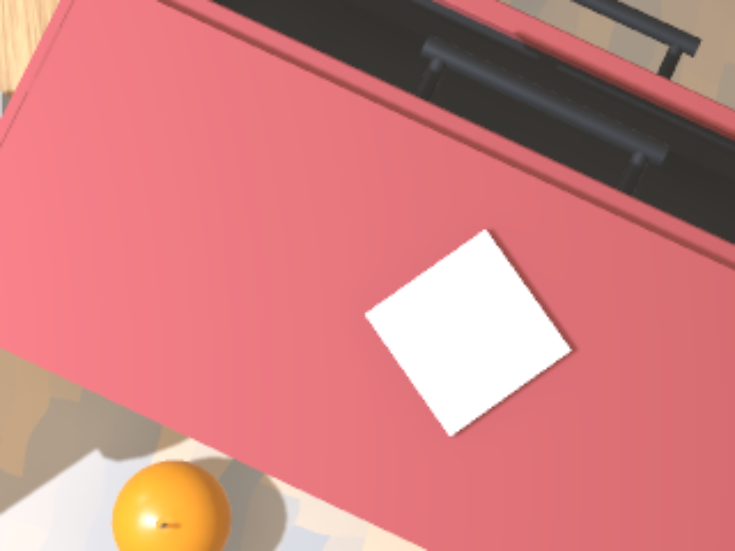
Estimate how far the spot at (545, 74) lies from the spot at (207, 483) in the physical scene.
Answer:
About 30.1 cm.
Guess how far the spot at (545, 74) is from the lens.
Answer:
About 88.3 cm.
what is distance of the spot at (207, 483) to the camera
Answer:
About 97.0 cm.
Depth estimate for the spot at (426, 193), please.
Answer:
About 76.4 cm.
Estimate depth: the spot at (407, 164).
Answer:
About 76.5 cm.
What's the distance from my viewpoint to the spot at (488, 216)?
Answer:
About 76.3 cm.
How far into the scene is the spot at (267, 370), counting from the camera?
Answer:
About 76.1 cm.
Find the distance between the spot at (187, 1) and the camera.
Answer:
About 77.8 cm.
